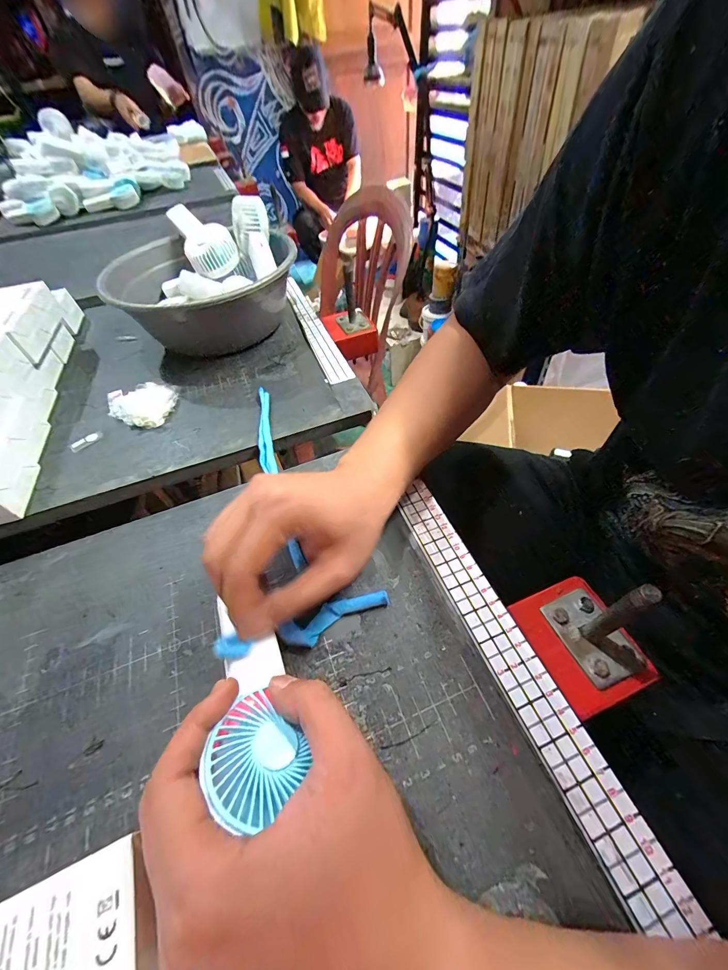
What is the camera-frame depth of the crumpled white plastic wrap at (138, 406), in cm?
41.1
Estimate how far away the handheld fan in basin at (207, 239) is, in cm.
47.9
